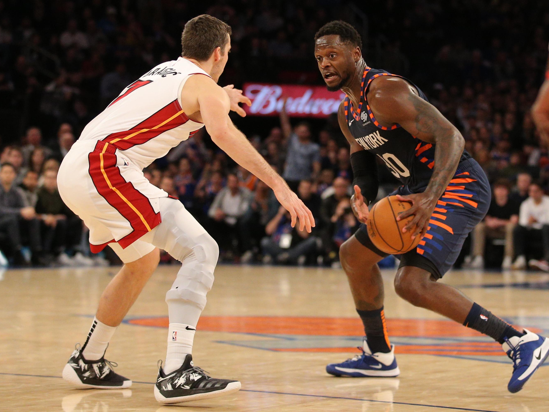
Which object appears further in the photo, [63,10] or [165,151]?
[63,10]

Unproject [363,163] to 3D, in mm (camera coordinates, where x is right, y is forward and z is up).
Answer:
(549, 4945, 262)

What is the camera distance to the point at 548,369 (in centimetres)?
469

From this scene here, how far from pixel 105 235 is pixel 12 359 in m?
1.23

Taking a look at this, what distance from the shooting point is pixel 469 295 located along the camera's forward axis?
880 cm

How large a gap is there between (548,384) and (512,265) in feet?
31.8

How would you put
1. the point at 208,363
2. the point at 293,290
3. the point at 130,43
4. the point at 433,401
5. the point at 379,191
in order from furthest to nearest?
the point at 130,43, the point at 379,191, the point at 293,290, the point at 208,363, the point at 433,401

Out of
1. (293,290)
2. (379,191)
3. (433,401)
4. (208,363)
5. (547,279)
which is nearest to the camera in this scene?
(433,401)

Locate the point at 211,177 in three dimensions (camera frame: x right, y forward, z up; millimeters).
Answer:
(-1210, 15519, 555)

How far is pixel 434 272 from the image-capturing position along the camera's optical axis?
4.34 meters

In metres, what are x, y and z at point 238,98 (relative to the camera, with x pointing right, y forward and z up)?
(-0.20, 4.50, 0.60)

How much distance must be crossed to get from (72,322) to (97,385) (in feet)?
7.94

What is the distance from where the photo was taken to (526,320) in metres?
6.83

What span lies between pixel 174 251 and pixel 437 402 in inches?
57.7

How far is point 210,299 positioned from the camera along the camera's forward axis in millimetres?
8561

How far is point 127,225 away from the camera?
395 cm

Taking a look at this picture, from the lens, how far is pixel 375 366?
4.62 metres

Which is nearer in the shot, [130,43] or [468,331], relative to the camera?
[468,331]

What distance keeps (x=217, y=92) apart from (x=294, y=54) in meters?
15.9

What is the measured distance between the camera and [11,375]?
4.32 meters

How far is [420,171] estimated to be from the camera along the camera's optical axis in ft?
15.1

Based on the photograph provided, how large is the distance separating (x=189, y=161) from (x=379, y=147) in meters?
11.7
